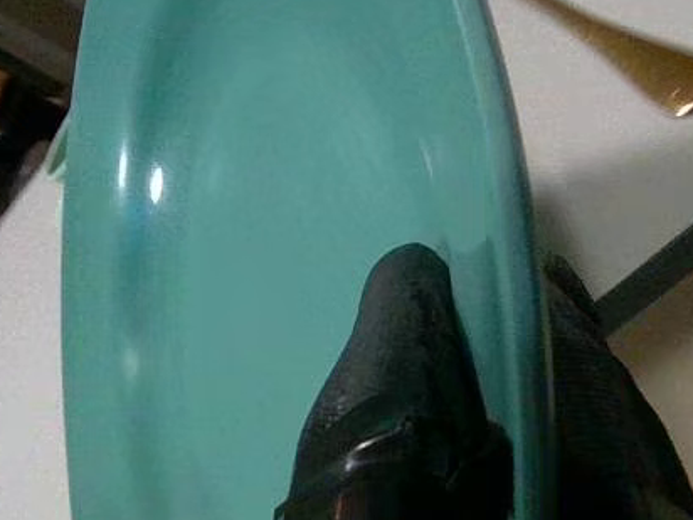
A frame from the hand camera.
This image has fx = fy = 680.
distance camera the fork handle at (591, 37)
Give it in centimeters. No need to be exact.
21 centimeters
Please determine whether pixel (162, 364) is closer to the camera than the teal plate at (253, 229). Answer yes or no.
no
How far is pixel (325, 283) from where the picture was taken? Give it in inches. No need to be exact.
5 inches
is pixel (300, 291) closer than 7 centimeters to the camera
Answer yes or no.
no
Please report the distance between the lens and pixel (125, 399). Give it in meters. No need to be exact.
0.22 meters
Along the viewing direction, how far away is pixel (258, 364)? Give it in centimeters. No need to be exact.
17 centimeters
